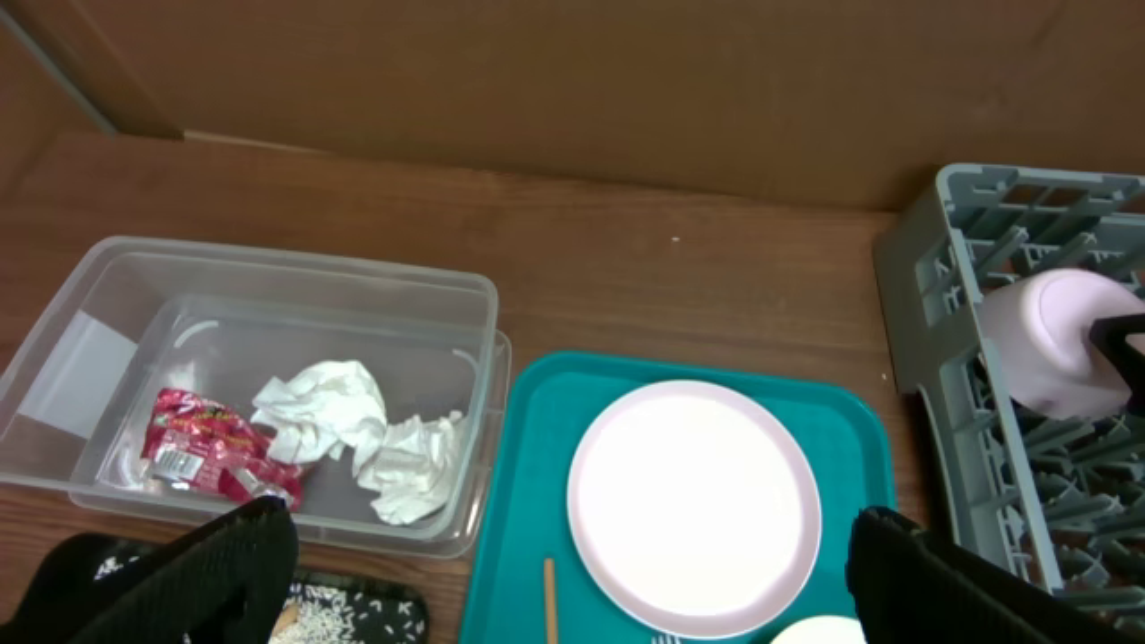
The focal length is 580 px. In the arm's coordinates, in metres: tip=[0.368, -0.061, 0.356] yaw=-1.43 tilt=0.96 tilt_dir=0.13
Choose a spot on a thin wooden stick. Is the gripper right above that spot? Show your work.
Thin wooden stick: at (550, 566)
Spot straight below the gripper: (557, 618)
Offset right in the image ~ -0.006 m
Offset up in the image ~ 0.033 m
Image right, in the arm's axes = (cos(yaw), sin(yaw)) = (cos(-1.43), sin(-1.43)) = (0.140, -0.990)
Image up, in the arm's axes = (-sin(yaw), cos(yaw)) = (0.990, 0.140)
Move = offset right * image right + offset up * image up = -0.006 * (0.140, -0.990) + 0.033 * (0.990, 0.140) = (0.032, 0.011) m
Goal = tip + move = (0.368, -0.061) + (0.032, 0.011) = (0.400, -0.050) m
Distance to move = sqrt(0.032**2 + 0.011**2) = 0.034 m
Lined up (within 0.02 m)? 0.034 >= 0.02, so no
